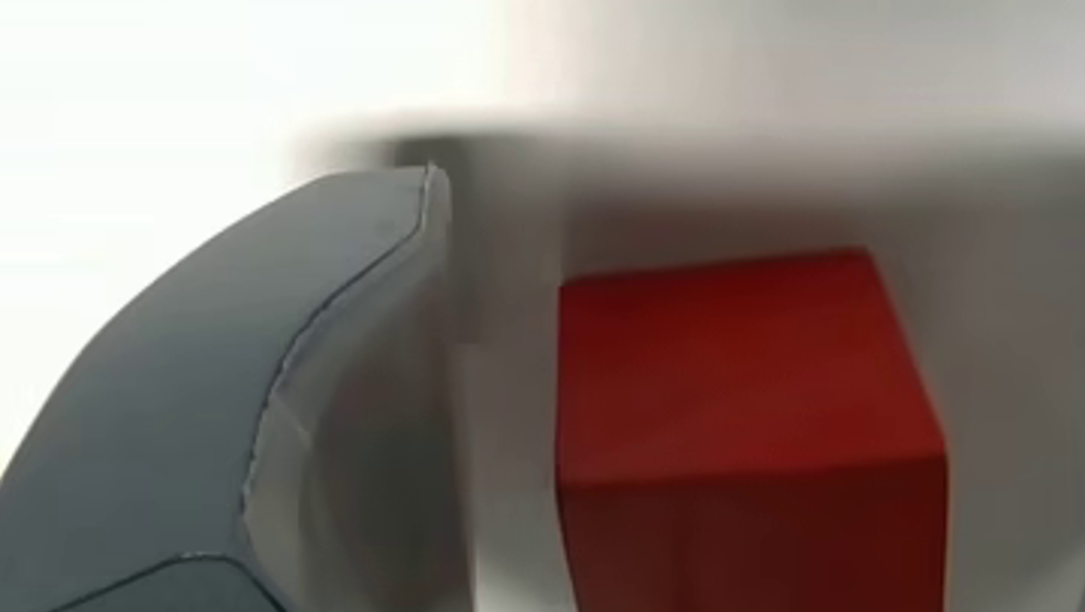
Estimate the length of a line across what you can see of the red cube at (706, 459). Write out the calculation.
Actual size ≈ 3.9 cm
Opposite edges: (559, 459), (944, 459)
Apparent size = 944 − 559 = 385 px
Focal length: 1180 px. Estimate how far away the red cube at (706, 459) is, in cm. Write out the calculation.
Depth = focal length × actual size / apparent size = 1180 × 3.9 / 385 = 12.0 cm
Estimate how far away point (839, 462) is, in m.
0.118
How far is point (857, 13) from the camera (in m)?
0.134
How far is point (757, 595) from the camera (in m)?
0.125
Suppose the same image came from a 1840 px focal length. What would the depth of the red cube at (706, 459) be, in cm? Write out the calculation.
Depth = focal length × actual size / apparent size = 1840 × 3.9 / 385 = 18.6 cm
